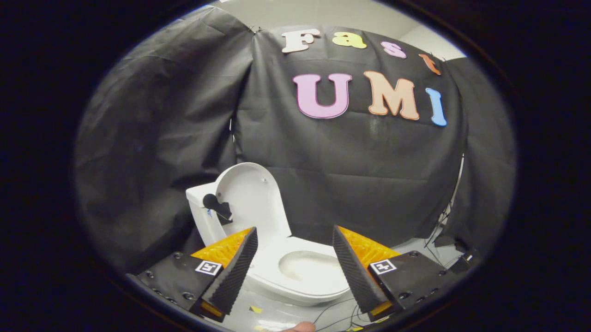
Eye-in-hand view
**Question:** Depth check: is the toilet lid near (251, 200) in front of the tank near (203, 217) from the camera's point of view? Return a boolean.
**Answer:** False

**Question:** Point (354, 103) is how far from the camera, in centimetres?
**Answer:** Seen from the camera, point (354, 103) lies at a depth of 66 centimetres.

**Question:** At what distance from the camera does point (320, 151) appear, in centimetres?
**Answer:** The depth of point (320, 151) is 76 centimetres.

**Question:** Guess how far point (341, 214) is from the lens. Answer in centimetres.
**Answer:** The camera is separated from point (341, 214) by 79 centimetres.

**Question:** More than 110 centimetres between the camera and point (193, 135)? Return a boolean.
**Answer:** False

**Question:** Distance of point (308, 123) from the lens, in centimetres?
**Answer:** Point (308, 123) is at a depth of 75 centimetres.

